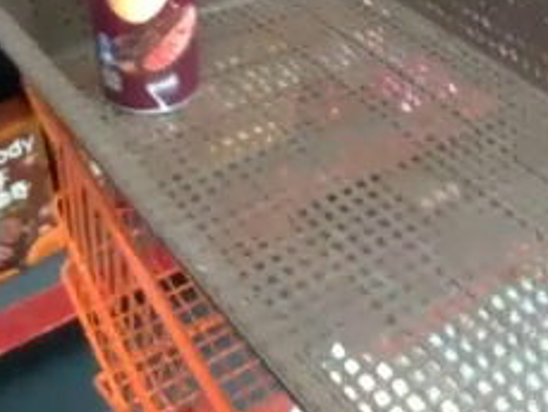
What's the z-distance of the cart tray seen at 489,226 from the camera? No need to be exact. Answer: 47cm.
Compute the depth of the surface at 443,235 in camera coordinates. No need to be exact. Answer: 46cm.
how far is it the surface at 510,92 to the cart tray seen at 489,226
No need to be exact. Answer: 14cm.
